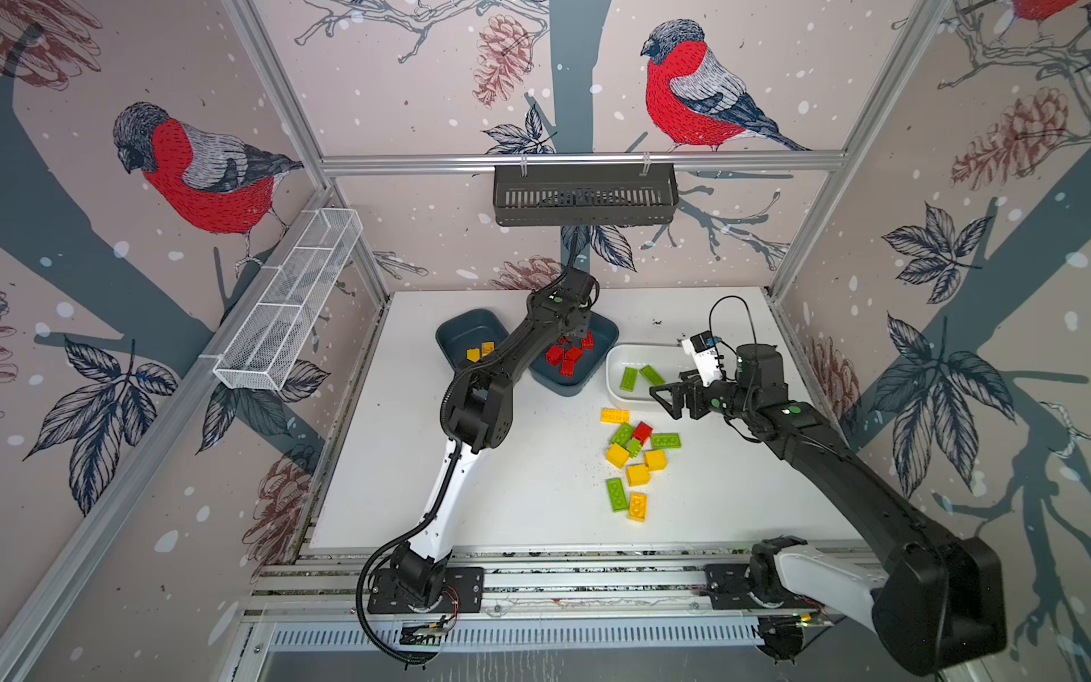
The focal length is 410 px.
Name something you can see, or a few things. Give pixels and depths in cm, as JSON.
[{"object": "green lego brick", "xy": [622, 436], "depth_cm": 94.1}, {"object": "white mesh wire shelf", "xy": [287, 309], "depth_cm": 78.8}, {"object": "black hanging wire basket", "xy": [645, 192], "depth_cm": 97.4}, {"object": "green long lego", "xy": [661, 441], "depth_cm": 93.5}]
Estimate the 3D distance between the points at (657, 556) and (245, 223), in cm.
100.9
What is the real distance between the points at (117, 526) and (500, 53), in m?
0.953
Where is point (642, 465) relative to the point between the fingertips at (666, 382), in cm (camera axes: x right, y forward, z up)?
-3.5, 6.0, -18.4
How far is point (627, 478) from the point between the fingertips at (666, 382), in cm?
22.6
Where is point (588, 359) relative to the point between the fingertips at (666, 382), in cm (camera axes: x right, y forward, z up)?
-13.8, 21.0, 3.1
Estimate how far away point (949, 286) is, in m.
0.701
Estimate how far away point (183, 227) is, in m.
0.645
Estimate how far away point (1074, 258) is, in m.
0.528
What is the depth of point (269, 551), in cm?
79.4
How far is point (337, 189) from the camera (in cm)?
101.2
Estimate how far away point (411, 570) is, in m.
0.653
